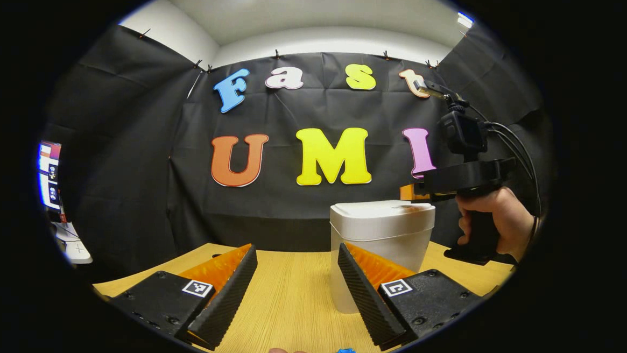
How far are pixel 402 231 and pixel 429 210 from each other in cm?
6.9

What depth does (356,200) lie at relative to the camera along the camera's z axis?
0.749 meters

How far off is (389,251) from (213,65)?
1479 mm

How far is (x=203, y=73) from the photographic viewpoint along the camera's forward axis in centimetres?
79.0

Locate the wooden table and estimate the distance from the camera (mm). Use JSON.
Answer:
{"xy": [287, 300], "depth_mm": 322}

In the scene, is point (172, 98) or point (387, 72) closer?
point (172, 98)

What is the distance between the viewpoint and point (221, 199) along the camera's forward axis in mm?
716

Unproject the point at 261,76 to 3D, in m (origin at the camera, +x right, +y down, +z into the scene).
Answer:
(-0.293, -0.664, 0.808)

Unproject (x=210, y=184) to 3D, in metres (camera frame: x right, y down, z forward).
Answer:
(-0.498, 0.045, 0.730)

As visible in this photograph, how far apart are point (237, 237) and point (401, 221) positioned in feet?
2.316

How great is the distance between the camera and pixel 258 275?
443mm

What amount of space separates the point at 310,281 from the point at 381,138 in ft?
2.451

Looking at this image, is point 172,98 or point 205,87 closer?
point 172,98

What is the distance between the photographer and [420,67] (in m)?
0.738

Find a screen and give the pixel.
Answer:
(48, 174)

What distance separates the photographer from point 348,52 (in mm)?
841

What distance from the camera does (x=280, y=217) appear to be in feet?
2.335

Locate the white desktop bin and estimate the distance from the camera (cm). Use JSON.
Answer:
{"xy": [381, 246], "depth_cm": 24.2}

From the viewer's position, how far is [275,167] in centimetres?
76.4
